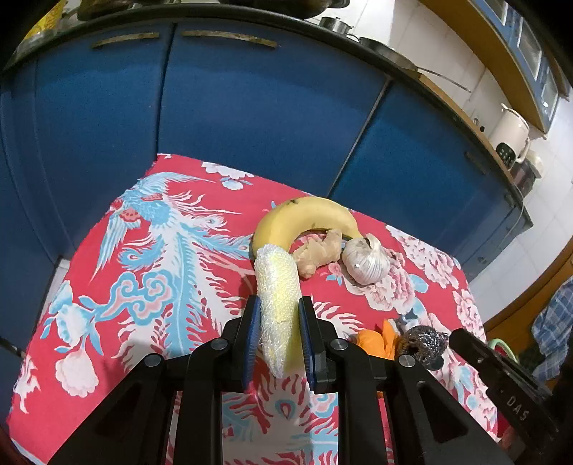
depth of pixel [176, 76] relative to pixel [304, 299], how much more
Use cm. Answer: 13.9 centimetres
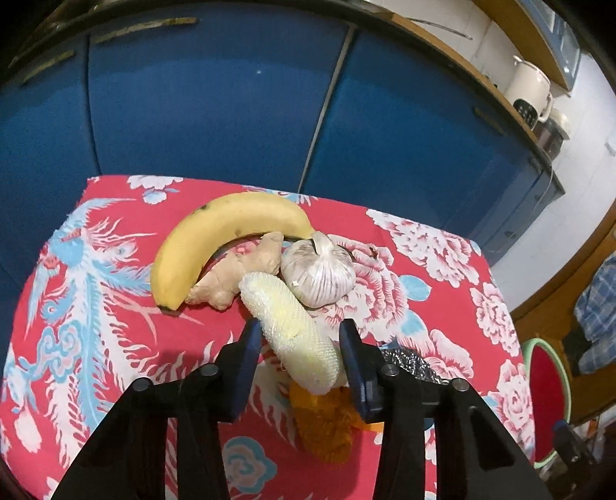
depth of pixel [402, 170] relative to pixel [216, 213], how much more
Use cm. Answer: 26.3 centimetres
